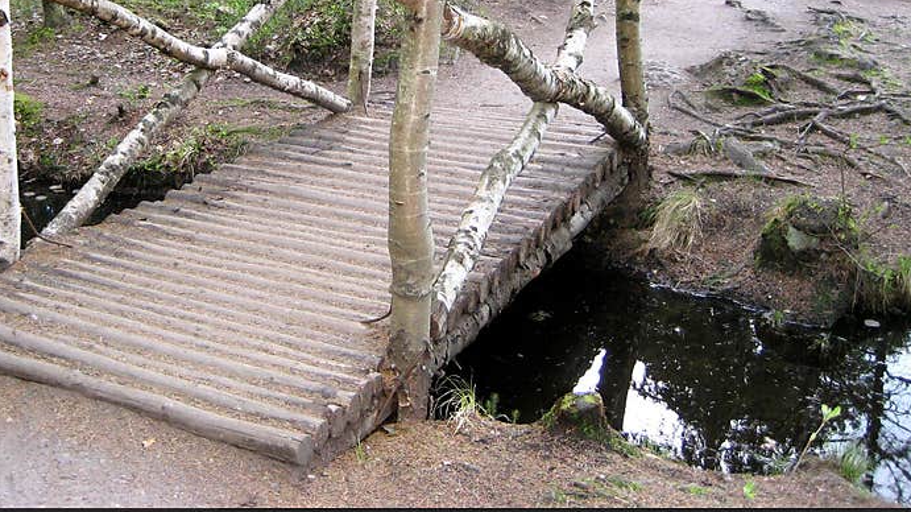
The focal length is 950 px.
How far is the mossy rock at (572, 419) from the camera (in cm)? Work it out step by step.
Endpoints: (541, 421), (607, 421)
True size ≈ 24.9 cm
Size in pixels = 607 - 541 = 66 px
Depth = focal length * true size / size in pixels = 950 * 24.9 / 66 = 358.4 cm
